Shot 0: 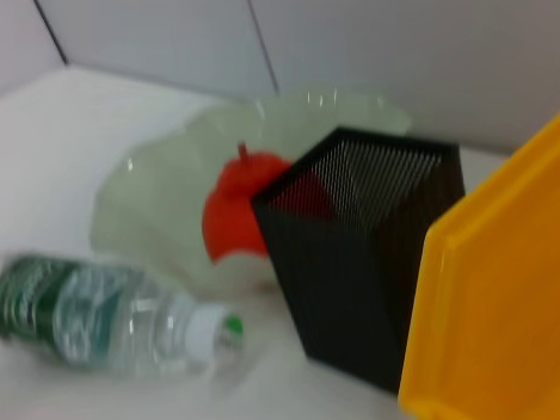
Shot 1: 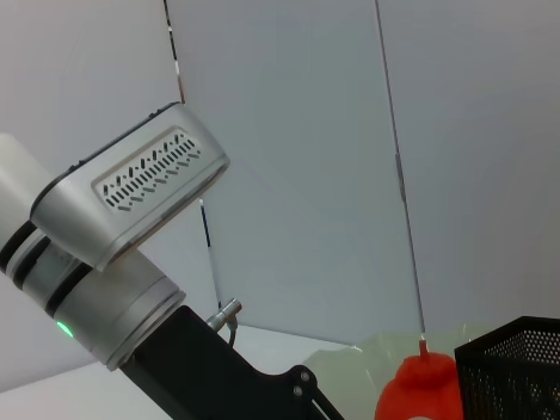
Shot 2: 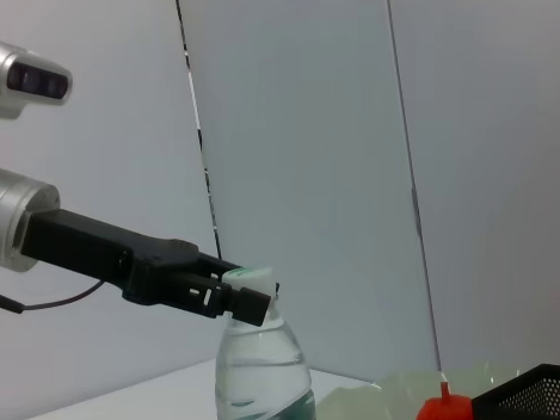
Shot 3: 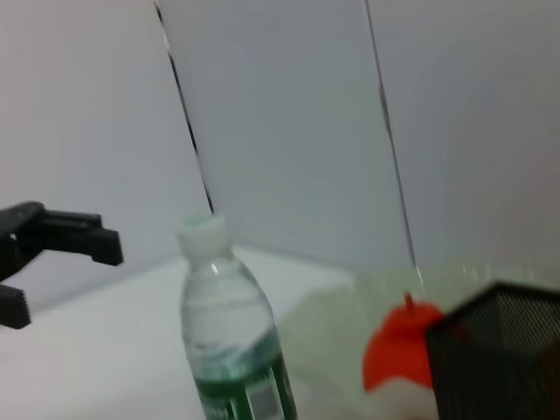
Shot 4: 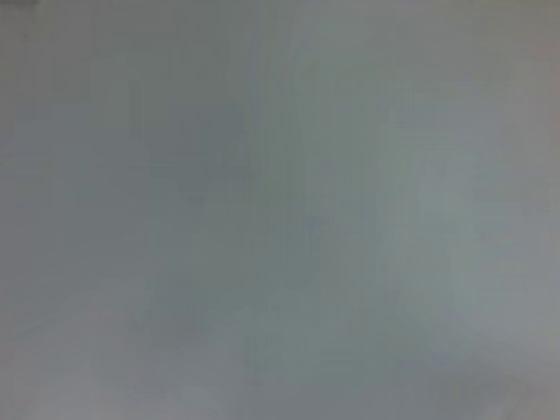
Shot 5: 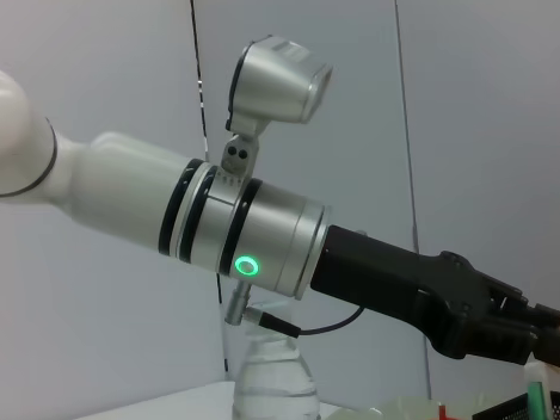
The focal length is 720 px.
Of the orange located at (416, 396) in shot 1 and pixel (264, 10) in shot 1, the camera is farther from pixel (264, 10) in shot 1.
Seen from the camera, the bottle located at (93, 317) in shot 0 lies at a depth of 40 centimetres.
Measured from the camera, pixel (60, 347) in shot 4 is 21 centimetres away.
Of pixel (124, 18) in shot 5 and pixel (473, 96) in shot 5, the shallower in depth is pixel (473, 96) in shot 5.
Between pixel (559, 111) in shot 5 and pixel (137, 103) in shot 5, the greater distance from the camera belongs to pixel (137, 103) in shot 5.
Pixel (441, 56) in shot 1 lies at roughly 64 centimetres from the camera.
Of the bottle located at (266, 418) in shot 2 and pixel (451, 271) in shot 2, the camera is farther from pixel (451, 271) in shot 2.
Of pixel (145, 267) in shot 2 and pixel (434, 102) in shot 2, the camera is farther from pixel (434, 102) in shot 2.
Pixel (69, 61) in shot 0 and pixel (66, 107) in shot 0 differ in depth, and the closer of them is pixel (66, 107) in shot 0.
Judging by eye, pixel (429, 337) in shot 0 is 27 centimetres from the camera.
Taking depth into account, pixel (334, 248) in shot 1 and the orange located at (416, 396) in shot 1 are 34 centimetres apart.
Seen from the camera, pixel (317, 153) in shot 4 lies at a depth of 21 centimetres.
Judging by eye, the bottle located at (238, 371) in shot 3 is 46 centimetres from the camera.
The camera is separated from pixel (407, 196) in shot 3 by 70 centimetres.
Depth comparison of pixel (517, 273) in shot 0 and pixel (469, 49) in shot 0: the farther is pixel (469, 49) in shot 0.
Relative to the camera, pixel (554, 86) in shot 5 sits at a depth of 60 centimetres.
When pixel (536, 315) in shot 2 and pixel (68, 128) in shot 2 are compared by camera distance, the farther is pixel (68, 128) in shot 2.
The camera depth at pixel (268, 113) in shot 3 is 86 centimetres.
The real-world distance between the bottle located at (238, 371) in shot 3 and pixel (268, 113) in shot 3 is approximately 46 centimetres.
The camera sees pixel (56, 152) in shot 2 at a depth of 93 centimetres.
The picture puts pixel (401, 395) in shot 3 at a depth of 45 centimetres.
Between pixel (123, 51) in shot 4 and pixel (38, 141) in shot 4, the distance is 4 centimetres.
